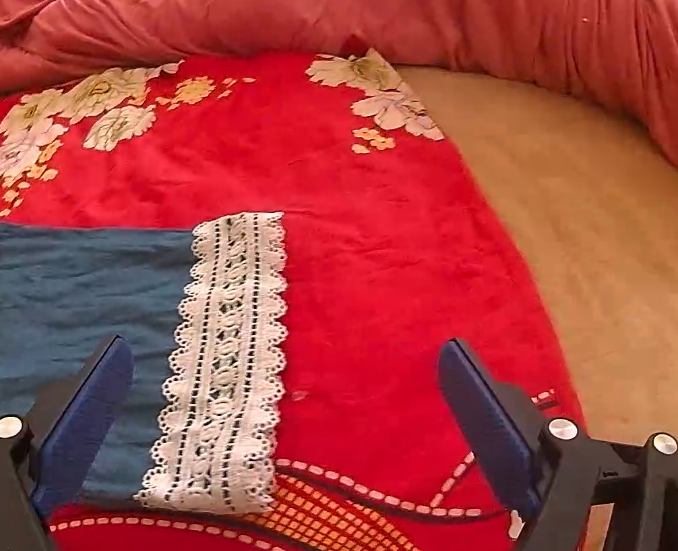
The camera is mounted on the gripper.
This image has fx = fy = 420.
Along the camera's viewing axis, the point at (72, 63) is 59.8cm out.
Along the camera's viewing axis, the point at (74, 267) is 28.5cm out.
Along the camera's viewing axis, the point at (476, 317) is 25.5cm out.
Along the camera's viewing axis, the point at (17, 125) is 50.4cm out.
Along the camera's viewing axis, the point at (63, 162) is 41.5cm out.
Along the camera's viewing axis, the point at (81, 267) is 28.6cm out.
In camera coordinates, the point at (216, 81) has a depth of 53.7cm.
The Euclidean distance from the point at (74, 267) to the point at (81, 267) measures 0.7cm.
